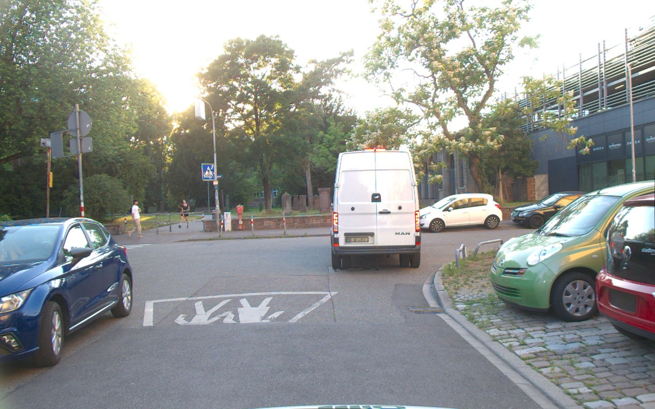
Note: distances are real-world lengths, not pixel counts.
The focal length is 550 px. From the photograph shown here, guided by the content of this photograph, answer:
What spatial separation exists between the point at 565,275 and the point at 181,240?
21.9 meters

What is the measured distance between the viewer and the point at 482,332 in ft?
22.3

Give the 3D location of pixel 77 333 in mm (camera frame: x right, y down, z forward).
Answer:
(-2779, 1377, 5990)

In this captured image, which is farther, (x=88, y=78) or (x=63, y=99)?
(x=88, y=78)

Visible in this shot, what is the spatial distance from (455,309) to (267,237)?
1778 cm

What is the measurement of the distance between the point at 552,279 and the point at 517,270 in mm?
607

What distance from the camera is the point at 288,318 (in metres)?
7.39

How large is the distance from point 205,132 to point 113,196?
1433 centimetres

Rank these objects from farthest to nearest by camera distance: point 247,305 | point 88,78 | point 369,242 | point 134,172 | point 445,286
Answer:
point 134,172
point 88,78
point 369,242
point 445,286
point 247,305

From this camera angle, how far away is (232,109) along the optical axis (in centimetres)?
4412

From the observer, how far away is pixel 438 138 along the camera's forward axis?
25212 mm

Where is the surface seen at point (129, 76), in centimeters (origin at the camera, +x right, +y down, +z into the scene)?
(-1290, -756, 3495)

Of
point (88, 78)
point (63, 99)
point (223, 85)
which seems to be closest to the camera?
point (63, 99)

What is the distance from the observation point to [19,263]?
6811 mm

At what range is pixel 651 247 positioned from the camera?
5.45 metres

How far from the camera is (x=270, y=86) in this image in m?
43.7

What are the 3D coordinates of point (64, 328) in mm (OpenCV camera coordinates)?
(-2747, 1239, 5648)

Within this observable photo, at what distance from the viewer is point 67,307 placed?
5910mm

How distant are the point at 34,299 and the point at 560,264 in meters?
5.75

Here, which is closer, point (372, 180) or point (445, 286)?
point (445, 286)

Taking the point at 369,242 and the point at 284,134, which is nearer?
the point at 369,242

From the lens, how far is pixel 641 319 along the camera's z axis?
4.84 m

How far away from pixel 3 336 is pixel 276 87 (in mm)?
43797
